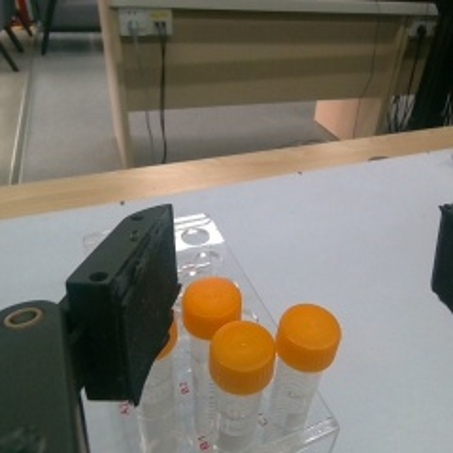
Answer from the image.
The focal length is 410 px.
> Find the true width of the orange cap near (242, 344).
0.020 m
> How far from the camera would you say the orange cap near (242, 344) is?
0.127 m
